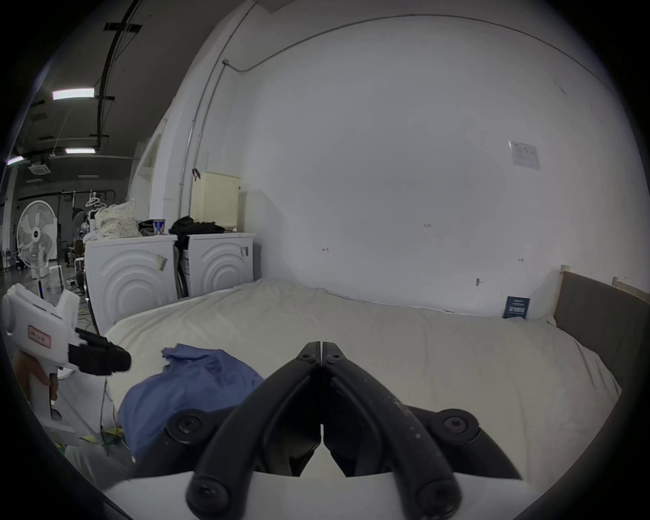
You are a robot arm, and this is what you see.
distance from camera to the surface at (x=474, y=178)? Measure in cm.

About 81 centimetres from the camera.

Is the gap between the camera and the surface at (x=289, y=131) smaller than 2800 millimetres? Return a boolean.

true

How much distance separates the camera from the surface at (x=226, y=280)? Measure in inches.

Approximately 50 inches.

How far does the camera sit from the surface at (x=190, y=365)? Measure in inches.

About 15 inches.

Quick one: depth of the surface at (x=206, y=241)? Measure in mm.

The depth is 1081 millimetres.

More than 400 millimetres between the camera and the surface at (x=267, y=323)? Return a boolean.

true

